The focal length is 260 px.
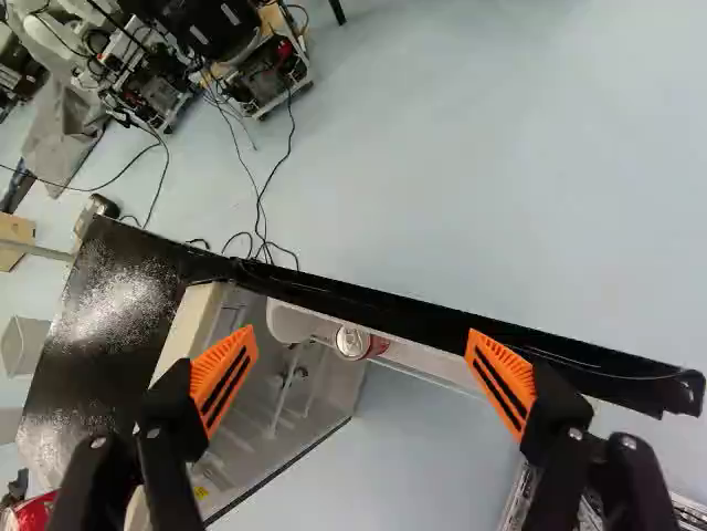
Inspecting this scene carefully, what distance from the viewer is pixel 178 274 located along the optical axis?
38.2 centimetres

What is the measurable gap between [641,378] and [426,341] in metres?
0.160

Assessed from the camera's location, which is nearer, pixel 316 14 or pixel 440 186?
pixel 440 186

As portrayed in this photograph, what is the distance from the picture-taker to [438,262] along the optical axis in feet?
3.470

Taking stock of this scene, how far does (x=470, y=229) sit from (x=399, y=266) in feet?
1.022

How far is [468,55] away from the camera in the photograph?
1.195 metres

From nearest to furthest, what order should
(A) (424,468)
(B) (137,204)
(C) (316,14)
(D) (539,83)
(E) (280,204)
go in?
(A) (424,468)
(D) (539,83)
(E) (280,204)
(C) (316,14)
(B) (137,204)

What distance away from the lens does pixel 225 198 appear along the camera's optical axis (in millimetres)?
1591

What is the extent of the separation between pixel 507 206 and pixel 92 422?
1.243 meters

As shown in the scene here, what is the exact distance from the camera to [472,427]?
902 mm

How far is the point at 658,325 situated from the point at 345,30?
2005 millimetres

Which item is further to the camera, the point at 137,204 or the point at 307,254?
the point at 137,204

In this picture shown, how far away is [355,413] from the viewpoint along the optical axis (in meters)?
1.047

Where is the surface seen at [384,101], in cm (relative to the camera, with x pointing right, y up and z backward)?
(9.9, 87.6, -131.0)

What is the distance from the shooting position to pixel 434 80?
48.51 inches

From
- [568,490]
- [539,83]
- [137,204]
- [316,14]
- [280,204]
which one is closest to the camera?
[568,490]

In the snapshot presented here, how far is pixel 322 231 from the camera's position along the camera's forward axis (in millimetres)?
1289

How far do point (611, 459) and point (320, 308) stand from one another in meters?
0.258

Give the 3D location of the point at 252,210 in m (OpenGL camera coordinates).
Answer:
(-0.636, 0.376, -1.491)

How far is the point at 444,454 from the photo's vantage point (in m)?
0.913

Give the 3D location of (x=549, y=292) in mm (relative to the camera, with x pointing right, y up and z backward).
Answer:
(632, -52, -901)

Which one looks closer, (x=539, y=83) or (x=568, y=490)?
(x=568, y=490)

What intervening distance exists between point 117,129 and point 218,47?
1.907m
